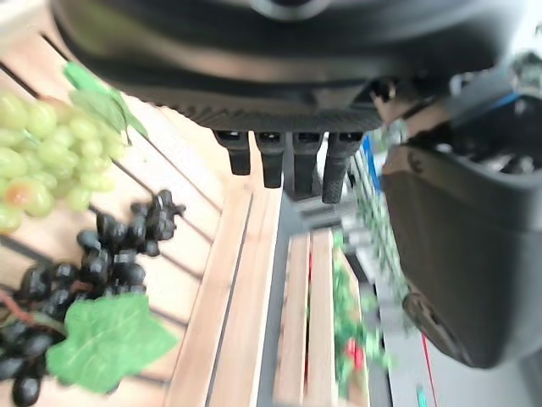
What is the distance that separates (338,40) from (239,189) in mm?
391

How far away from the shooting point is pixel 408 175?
0.070m

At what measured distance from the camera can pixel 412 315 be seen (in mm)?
111

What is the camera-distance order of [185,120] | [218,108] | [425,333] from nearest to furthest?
[218,108] < [425,333] < [185,120]

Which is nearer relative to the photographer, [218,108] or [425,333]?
[218,108]

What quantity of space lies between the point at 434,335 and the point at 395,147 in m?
0.080

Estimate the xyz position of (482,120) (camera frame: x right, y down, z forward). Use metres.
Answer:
(0.044, -0.020, 0.056)

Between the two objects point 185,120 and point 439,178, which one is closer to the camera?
point 439,178

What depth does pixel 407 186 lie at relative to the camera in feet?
0.237

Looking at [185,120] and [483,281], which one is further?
[185,120]

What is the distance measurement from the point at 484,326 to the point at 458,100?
0.226 ft

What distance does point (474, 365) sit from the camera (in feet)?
0.297

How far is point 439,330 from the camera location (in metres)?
0.098

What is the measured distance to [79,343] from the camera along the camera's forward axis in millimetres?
181

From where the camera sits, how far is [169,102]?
6.1 cm

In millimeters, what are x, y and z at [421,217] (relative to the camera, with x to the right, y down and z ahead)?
(40, 1, 73)

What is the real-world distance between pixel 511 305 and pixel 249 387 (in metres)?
0.266

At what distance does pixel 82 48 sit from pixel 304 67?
42 mm

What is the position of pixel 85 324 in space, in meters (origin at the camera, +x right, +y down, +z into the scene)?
(-0.139, 0.079, 0.183)

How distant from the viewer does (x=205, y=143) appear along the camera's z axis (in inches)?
14.12

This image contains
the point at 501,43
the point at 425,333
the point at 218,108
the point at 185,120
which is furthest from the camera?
the point at 185,120

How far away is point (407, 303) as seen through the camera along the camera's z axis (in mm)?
110

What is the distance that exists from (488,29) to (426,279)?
0.072 m
